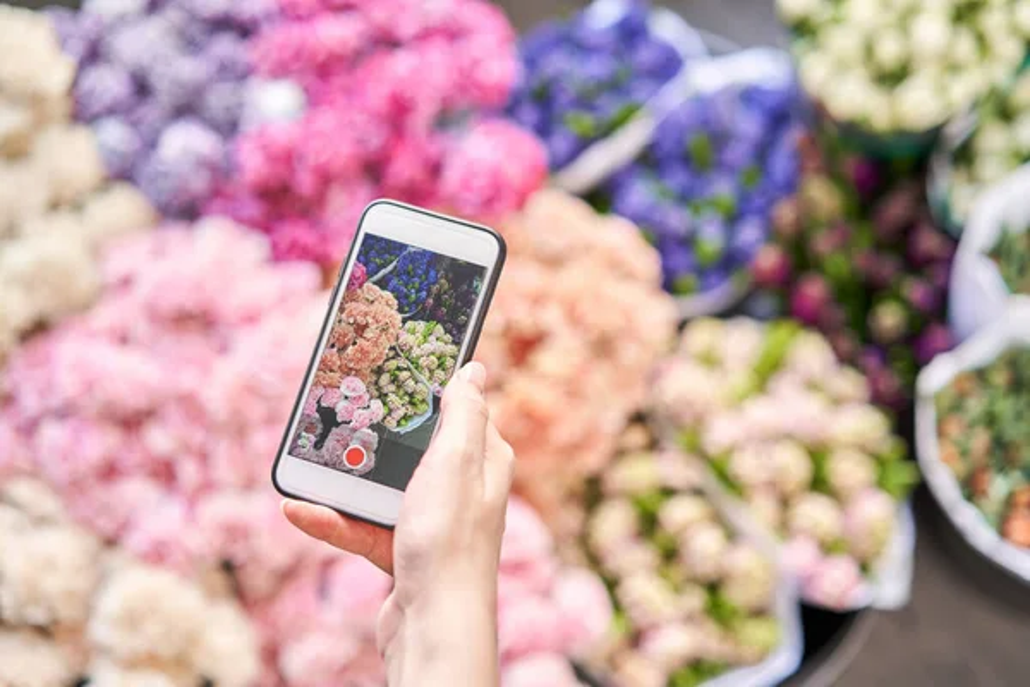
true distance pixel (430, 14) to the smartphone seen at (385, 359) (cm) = 30
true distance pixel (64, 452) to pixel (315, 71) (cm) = 28
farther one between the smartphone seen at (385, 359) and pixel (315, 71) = pixel (315, 71)
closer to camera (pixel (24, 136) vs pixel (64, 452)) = pixel (64, 452)
